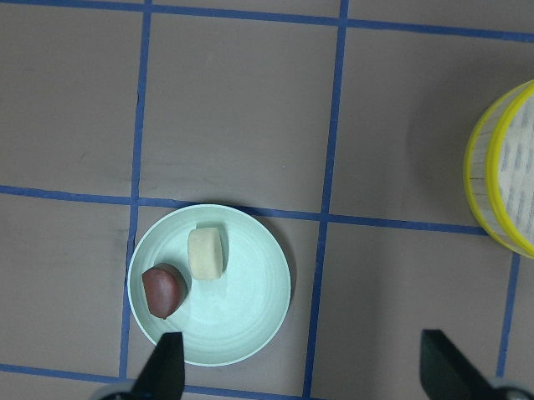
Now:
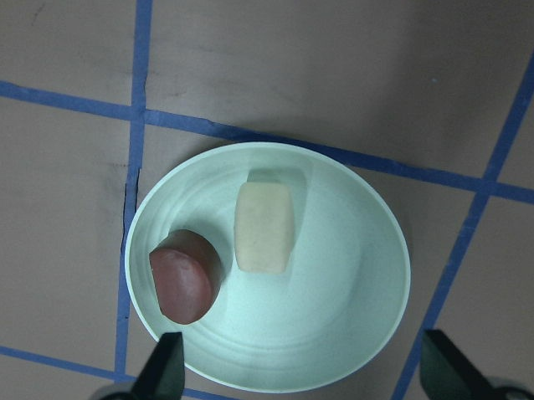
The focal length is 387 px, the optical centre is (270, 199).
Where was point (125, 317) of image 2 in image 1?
[127, 331]
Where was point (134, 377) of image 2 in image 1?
[134, 379]
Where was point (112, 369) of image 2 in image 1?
[117, 375]
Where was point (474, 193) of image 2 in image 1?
[319, 222]
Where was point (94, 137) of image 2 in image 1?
[110, 216]
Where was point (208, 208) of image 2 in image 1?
[175, 249]
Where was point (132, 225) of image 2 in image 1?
[131, 262]
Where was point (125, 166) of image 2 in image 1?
[127, 230]
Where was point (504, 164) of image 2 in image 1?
[329, 204]
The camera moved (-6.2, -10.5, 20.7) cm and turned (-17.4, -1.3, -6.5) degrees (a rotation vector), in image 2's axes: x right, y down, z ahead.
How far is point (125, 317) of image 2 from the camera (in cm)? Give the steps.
Match in image 1: (127, 331)
Lens distortion: small
Corrected for the turn = (127, 331) rotated by (17.4, 1.3, 6.5) degrees = (137, 193)
Shift in y = 193 - 317 = -124 px
Pixels from centre = 193 - 199 = -6 px
Depth = (focal length × move down - pixels from centre × move ahead) / shift = (387 × (-10.5) - (-6) × 20.7) / (-124) = (-4063.5 - (-124.2)) / (-124) = -3939.3 / (-124) = 31.8 cm
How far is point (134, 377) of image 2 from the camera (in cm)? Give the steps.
Match in image 1: (134, 379)
Lens distortion: small
Corrected for the turn = (134, 379) rotated by (17.4, 1.3, 6.5) degrees = (143, 236)
Shift in y = 236 - 377 = -141 px
Pixels from centre = 236 - 199 = 37 px
Depth = (focal length × move down - pixels from centre × move ahead) / shift = (387 × (-10.5) - 37 × 20.7) / (-141) = (-4063.5 - 765.9) / (-141) = -4829.4 / (-141) = 34.3 cm
